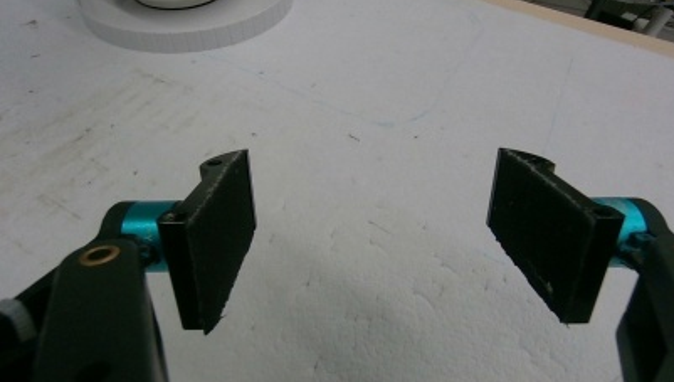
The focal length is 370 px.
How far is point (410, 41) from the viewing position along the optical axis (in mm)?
278

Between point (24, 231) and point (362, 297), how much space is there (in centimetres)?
15.6

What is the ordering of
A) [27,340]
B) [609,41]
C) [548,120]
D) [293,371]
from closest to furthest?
[27,340]
[293,371]
[548,120]
[609,41]

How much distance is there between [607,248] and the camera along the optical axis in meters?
0.074

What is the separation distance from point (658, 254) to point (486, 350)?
0.289 ft

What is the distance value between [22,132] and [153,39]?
0.327 ft

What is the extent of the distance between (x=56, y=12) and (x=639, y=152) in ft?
1.386

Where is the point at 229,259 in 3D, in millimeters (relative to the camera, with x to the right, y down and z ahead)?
(-27, 17, 93)

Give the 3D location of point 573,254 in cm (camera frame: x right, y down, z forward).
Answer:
(5.1, 1.4, 7.8)

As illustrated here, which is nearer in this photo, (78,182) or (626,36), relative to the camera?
(78,182)

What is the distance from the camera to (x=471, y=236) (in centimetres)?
17.2

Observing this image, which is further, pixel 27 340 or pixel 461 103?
pixel 461 103

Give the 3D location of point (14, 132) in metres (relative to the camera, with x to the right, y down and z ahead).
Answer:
(-0.180, -0.033, 0.206)

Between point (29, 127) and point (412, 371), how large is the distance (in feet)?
0.785

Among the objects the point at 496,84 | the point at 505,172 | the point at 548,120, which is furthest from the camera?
the point at 496,84

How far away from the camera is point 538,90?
0.804 ft

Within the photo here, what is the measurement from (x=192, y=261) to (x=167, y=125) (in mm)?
164

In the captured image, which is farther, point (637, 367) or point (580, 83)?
point (580, 83)

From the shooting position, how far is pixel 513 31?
0.294 metres

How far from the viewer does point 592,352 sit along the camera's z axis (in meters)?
0.141

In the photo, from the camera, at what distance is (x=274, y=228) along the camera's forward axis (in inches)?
6.77

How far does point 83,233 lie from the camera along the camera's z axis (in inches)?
6.59

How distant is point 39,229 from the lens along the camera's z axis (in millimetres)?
168
